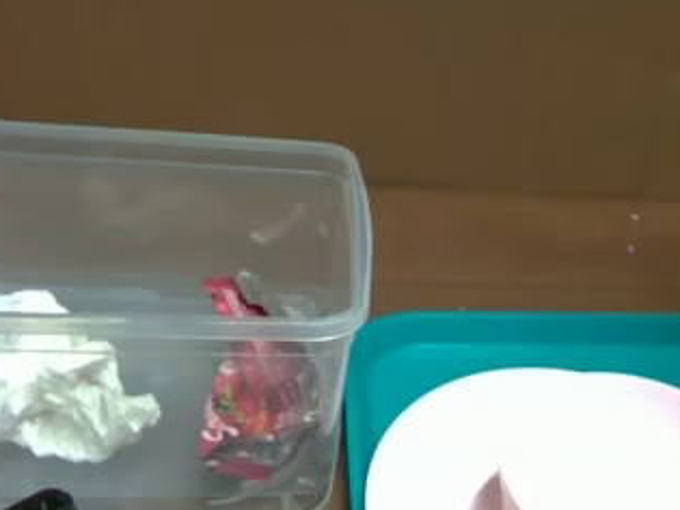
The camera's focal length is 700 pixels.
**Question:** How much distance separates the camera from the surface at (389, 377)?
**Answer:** About 15 in.

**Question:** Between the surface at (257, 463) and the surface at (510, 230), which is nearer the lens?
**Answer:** Closer: the surface at (257, 463)

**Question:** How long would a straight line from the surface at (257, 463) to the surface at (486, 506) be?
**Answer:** That's roughly 4 in.

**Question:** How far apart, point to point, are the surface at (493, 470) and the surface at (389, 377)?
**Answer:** Looks like 4 in.

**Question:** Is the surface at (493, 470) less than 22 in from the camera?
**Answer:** yes

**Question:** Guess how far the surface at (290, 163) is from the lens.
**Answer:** 16 in, roughly.

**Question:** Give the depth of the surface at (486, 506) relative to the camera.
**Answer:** I'd say 12 in.

